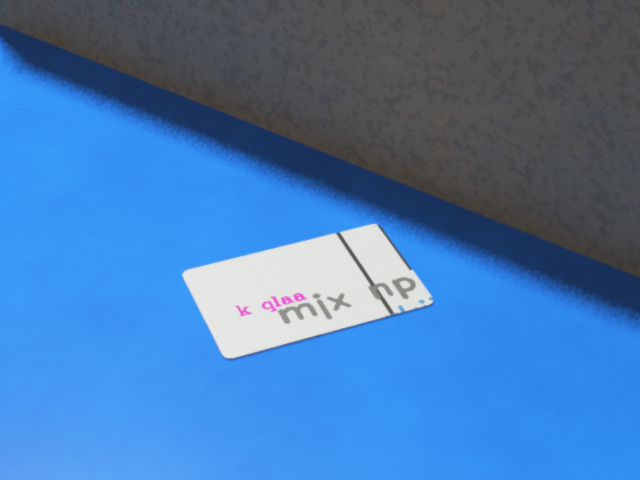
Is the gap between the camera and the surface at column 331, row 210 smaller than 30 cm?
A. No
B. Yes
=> A. No
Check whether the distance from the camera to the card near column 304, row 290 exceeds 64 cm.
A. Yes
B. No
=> B. No
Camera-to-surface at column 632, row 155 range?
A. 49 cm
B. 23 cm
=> A. 49 cm
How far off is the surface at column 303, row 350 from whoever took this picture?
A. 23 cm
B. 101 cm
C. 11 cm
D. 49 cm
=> D. 49 cm
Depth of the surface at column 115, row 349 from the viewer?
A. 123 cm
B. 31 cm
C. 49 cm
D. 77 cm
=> C. 49 cm
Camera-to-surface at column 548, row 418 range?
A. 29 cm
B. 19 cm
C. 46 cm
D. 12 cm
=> C. 46 cm
